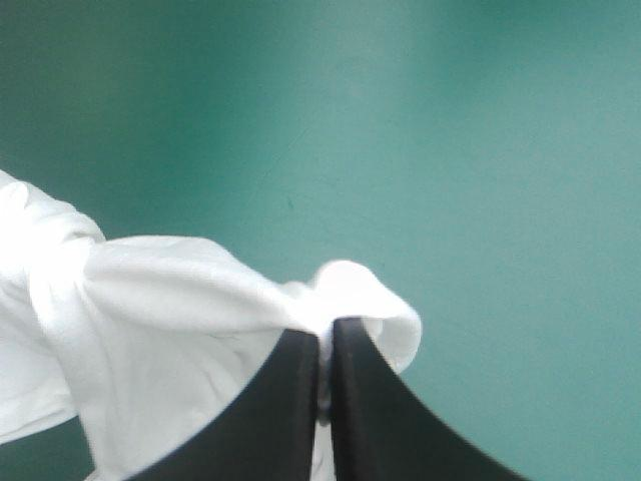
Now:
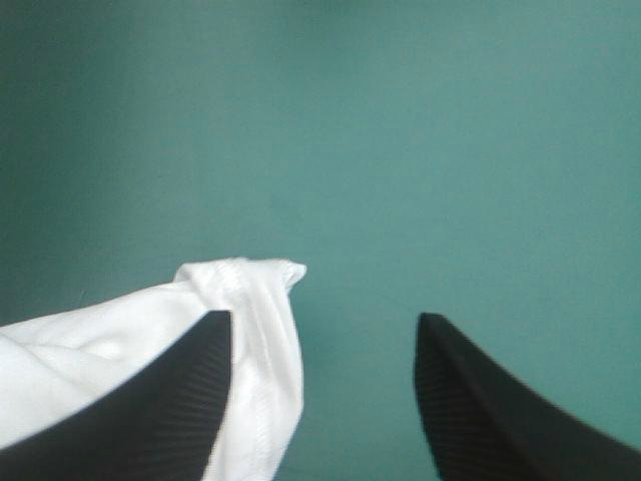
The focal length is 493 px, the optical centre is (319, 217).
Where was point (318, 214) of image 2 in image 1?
[490, 161]
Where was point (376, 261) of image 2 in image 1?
[529, 199]
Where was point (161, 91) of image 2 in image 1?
[395, 68]
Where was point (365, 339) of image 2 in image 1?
[515, 250]
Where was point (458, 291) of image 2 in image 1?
[591, 232]
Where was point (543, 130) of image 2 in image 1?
out of view
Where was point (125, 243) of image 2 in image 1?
[360, 156]
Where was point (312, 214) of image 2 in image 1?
[486, 160]
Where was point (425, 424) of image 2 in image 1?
on the gripper
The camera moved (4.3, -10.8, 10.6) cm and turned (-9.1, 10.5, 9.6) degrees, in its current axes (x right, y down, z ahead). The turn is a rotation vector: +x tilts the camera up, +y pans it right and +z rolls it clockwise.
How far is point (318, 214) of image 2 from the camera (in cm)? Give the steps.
In image 1: (490, 161)
Lens distortion: small
Corrected for the turn = (490, 161) rotated by (9.1, -10.5, -9.6) degrees = (380, 64)
Parallax in y = 64 − 214 = -150 px
Pixels from centre = 64 − 217 = -153 px
Depth = (focal length × move down − pixels from centre × move ahead) / parallax = (493 × (-10.8) − (-153) × 10.6) / (-150) = (-5324.4 − (-1621.8)) / (-150) = -3702.6 / (-150) = 24.7 cm
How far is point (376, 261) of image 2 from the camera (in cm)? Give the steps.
In image 1: (529, 199)
Lens distortion: small
Corrected for the turn = (529, 199) rotated by (9.1, -10.5, -9.6) degrees = (421, 96)
Parallax in y = 96 − 261 = -165 px
Pixels from centre = 96 − 217 = -121 px
Depth = (focal length × move down − pixels from centre × move ahead) / parallax = (493 × (-10.8) − (-121) × 10.6) / (-165) = (-5324.4 − (-1282.6)) / (-165) = -4041.8 / (-165) = 24.5 cm
